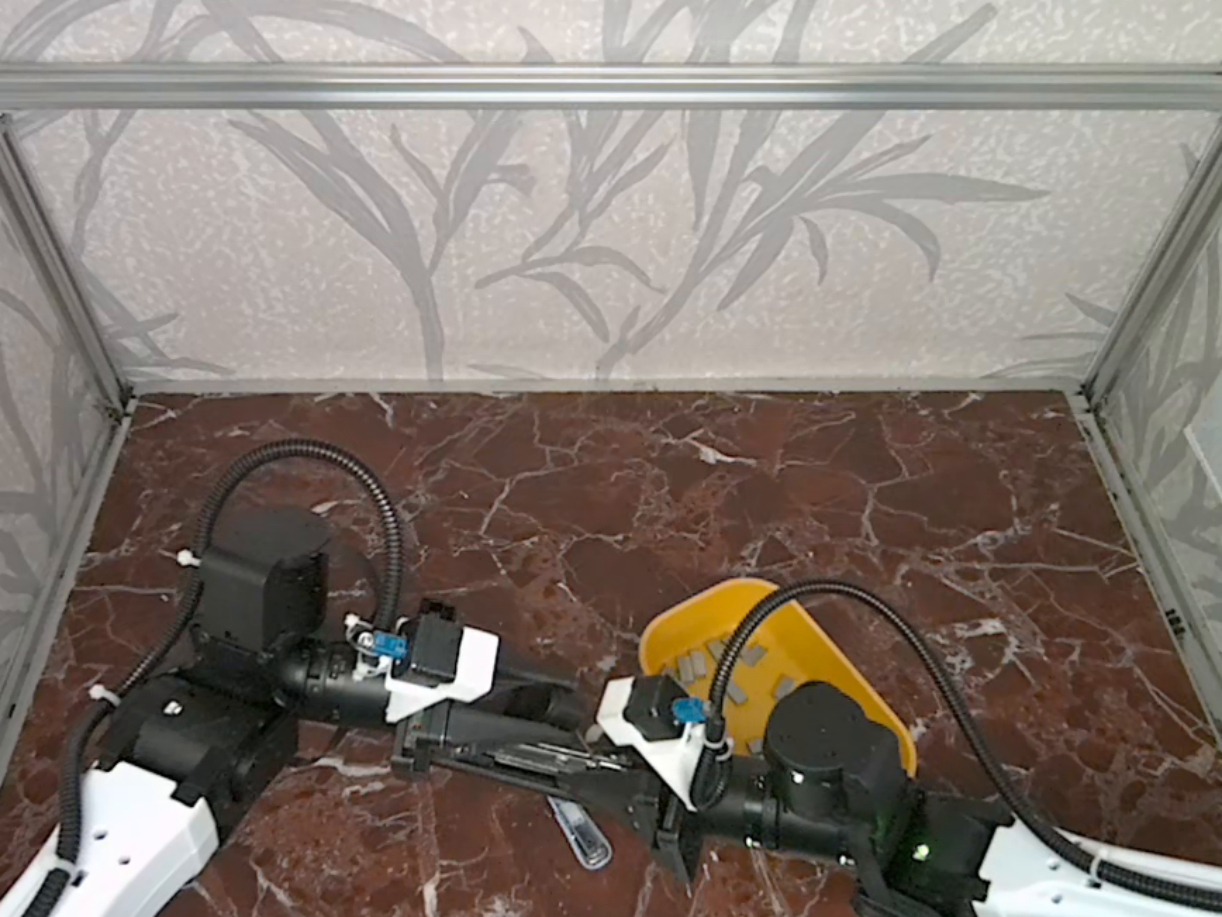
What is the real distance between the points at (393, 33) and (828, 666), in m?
0.701
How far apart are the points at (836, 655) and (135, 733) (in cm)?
62.0
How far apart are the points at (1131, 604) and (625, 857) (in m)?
0.590
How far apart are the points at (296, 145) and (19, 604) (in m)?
0.554
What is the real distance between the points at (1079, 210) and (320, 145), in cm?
79.7
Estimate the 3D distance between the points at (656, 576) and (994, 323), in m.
0.528
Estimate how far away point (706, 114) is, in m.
1.020
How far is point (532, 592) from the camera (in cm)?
106.2
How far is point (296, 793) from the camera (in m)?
0.921
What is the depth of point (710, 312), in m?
1.203
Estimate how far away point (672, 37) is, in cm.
95.1
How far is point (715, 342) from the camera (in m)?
1.241
